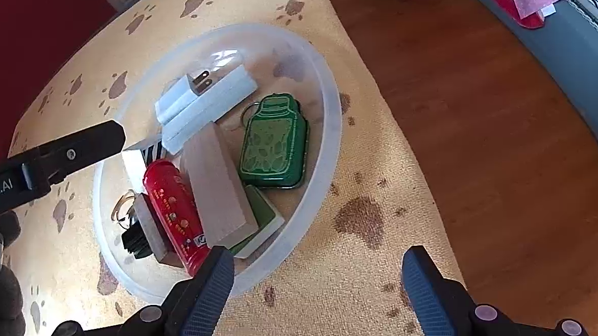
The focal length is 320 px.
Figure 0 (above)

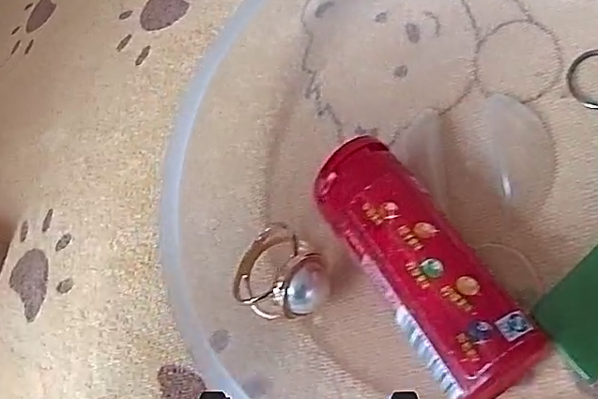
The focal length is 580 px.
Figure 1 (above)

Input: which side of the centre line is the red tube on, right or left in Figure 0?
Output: Left
